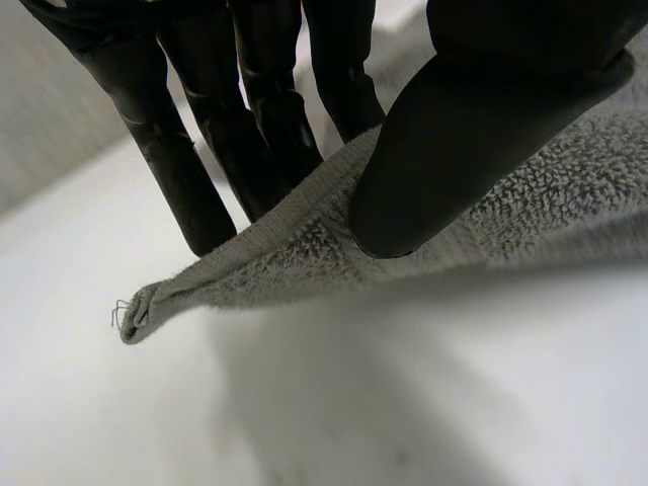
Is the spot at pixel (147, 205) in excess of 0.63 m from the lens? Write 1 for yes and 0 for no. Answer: 0
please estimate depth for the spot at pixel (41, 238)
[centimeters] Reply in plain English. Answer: The spot at pixel (41, 238) is at a depth of 44.7 cm.
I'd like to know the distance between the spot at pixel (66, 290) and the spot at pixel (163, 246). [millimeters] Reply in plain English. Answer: The actual distance between the spot at pixel (66, 290) and the spot at pixel (163, 246) is close to 100 mm.
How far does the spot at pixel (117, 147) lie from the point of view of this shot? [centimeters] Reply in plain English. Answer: The spot at pixel (117, 147) sits 57.4 cm from the camera.
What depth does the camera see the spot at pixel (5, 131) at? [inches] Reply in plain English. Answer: The camera is separated from the spot at pixel (5, 131) by 20.3 in.
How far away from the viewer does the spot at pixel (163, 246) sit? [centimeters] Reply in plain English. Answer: The camera sees the spot at pixel (163, 246) at a depth of 33.2 cm.
